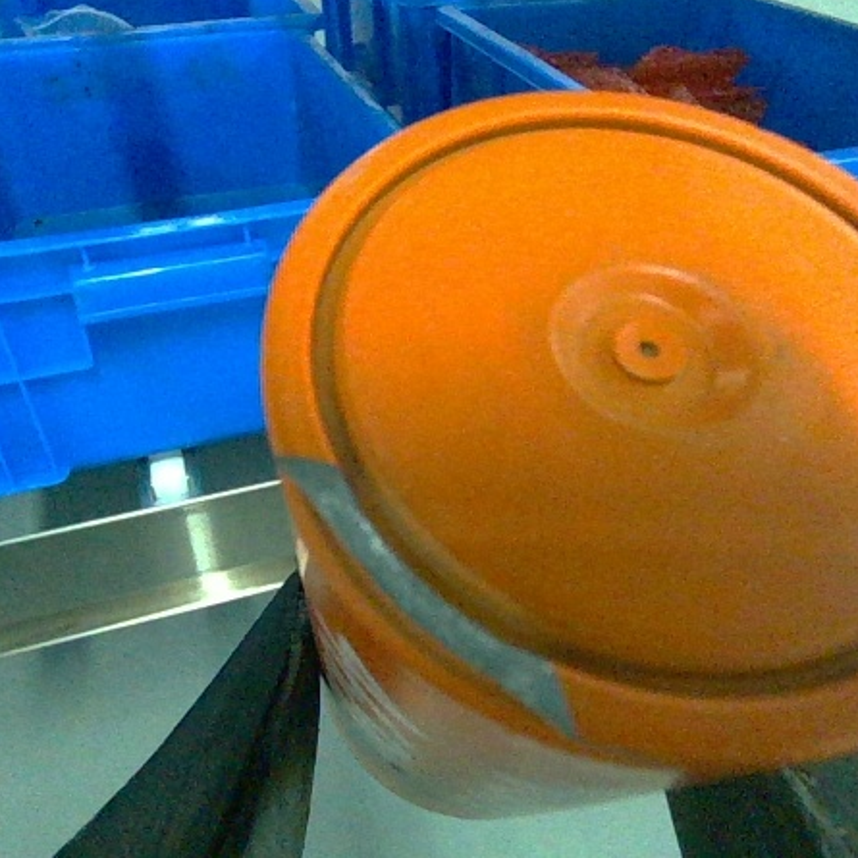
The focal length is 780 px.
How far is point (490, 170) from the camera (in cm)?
6.3
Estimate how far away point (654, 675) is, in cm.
6.1
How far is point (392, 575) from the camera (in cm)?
6.3
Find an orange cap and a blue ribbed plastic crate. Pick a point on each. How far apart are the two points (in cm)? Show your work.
Orange cap: pixel (606, 348), depth ≈ 6.2 cm
Blue ribbed plastic crate: pixel (76, 213), depth ≈ 77.2 cm
Gap across the image ≈ 39.1 cm
Depth gap = 77.2 - 6.2 = 71.0 cm
Distance = √(gap across the image² + depth gap²) = √(39.1² + 71.0²) = 81.1 cm
